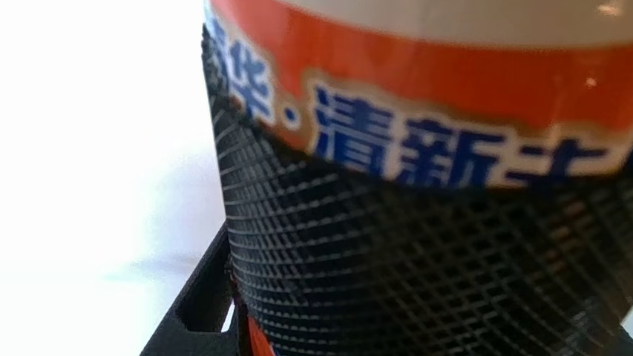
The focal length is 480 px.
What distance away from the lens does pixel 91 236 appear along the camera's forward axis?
383 mm

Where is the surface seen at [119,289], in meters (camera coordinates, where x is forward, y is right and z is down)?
(0.408, -0.167, 0.095)

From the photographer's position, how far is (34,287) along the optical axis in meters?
0.394

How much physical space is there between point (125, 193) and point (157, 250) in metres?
0.057

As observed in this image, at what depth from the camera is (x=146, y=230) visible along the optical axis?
389 millimetres

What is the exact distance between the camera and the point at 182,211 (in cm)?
38.6

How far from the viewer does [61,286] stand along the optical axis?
398mm

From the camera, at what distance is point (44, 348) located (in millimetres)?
419

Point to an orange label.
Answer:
(495, 15)

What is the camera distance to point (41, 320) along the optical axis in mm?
407

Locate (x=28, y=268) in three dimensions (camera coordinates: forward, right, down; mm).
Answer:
(386, -230, 73)

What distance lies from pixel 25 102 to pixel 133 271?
0.152 metres

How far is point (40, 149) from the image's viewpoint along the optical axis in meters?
0.347
